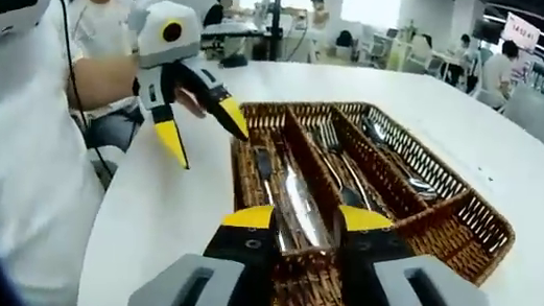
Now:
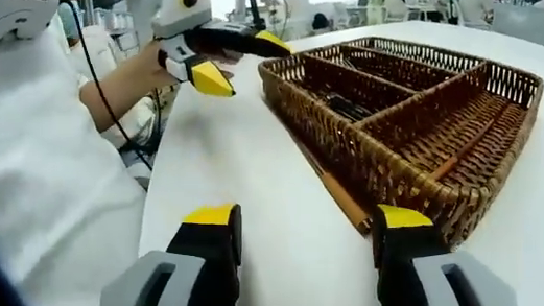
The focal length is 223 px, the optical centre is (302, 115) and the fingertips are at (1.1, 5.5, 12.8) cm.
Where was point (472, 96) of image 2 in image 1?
[434, 224]
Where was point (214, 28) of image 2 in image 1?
[191, 70]
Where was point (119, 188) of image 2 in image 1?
[81, 196]
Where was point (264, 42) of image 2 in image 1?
[224, 113]
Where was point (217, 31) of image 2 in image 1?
[192, 76]
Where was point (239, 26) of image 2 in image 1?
[215, 76]
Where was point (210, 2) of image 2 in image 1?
[196, 35]
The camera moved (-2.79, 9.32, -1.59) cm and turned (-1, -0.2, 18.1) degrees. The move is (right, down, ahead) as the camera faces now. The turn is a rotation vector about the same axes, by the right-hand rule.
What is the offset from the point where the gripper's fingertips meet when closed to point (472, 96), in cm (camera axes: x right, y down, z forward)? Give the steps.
Match in image 1: (434, 224)
Lens distortion: too large to triangulate
Depth by eye ≈ 22.0 cm
Right of the camera ≈ 21.5 cm
Down from the camera ≈ -2.3 cm
Offset = (right, down, depth) - fingertips = (21.5, -2.3, 22.0) - (1.1, 5.5, 12.8) = (20.4, -7.8, 9.2) cm
Between the fingers? no
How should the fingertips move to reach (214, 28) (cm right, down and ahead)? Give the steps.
Match in image 1: (191, 70)
Lens distortion: too large to triangulate
Depth by eye ≈ 23.5 cm
Right of the camera ≈ -10.4 cm
Down from the camera ≈ -10.2 cm
Offset = (right, down, depth) - fingertips = (-10.4, -10.2, 23.5) - (1.1, 5.5, 12.8) = (-11.5, -15.7, 10.7) cm
Between the fingers? no
